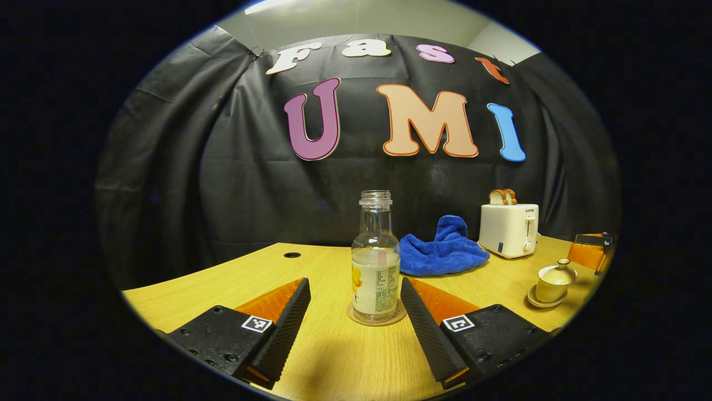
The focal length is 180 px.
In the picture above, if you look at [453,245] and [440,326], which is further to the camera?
[453,245]

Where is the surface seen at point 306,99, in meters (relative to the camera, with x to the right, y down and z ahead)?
(-0.189, -0.455, 0.549)

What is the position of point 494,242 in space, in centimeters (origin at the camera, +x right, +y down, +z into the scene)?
(38.7, 12.0, 38.2)

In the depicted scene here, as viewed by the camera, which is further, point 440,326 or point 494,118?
point 494,118

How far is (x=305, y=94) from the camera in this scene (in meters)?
0.548

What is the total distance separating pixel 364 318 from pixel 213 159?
30.93 inches

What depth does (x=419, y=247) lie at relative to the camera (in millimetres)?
431

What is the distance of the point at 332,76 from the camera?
526 millimetres

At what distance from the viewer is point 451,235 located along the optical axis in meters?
0.476

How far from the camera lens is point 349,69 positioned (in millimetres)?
517

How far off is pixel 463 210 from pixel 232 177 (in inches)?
33.27

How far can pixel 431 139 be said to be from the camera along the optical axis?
0.502m

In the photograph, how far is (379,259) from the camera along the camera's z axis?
17.6 cm

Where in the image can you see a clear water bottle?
[375, 262]

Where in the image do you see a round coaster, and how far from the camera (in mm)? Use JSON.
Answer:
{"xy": [359, 318], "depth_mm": 187}

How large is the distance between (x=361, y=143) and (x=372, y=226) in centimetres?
42.9

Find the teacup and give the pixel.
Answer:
(553, 283)

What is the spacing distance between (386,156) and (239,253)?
2.258ft

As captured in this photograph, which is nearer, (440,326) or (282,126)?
(440,326)

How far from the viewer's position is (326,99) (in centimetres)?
53.6
